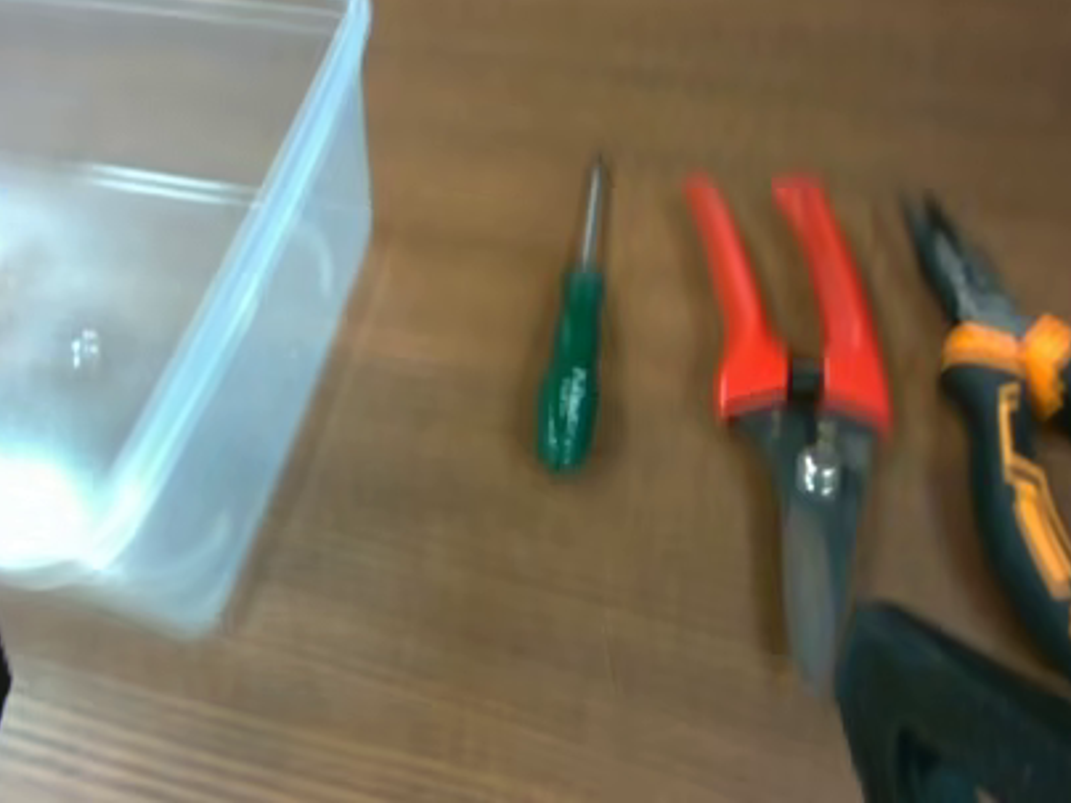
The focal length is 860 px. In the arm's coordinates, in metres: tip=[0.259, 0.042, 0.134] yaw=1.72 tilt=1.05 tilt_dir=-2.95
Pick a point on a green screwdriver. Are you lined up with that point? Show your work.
Green screwdriver: pixel (571, 377)
Spot straight below the gripper: (459, 801)
Gap right in the picture ≈ 0.035 m
Gap up in the picture ≈ 0.113 m
Picture right, in the arm's axes = (cos(yaw), sin(yaw)) = (cos(1.72), sin(1.72)) = (-0.149, 0.989)
Picture up, in the arm's axes = (-sin(yaw), cos(yaw)) = (-0.989, -0.149)
Move = gap right * picture right + gap up * picture up = 0.035 * (-0.149, 0.989) + 0.113 * (-0.989, -0.149) = (-0.117, 0.018) m
New position = tip + move = (0.259, 0.042) + (-0.117, 0.018) = (0.142, 0.060) m
Length of the move = sqrt((-0.117)^2 + 0.018^2) = 0.118 m
Lined up (within 0.02 m)? 0.118 >= 0.02, so no
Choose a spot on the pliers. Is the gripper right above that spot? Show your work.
Pliers: pixel (812, 406)
Spot straight below the gripper: (459, 801)
Gap right in the picture ≈ 0.106 m
Gap up in the picture ≈ 0.102 m
Picture right, in the arm's axes = (cos(yaw), sin(yaw)) = (cos(1.72), sin(1.72)) = (-0.149, 0.989)
Picture up, in the arm's axes = (-sin(yaw), cos(yaw)) = (-0.989, -0.149)
Move = gap right * picture right + gap up * picture up = 0.106 * (-0.149, 0.989) + 0.102 * (-0.989, -0.149) = (-0.117, 0.090) m
New position = tip + move = (0.259, 0.042) + (-0.117, 0.090) = (0.142, 0.132) m
Length of the move = sqrt((-0.117)^2 + 0.090^2) = 0.148 m
Lined up (within 0.02 m)? 0.148 >= 0.02, so no
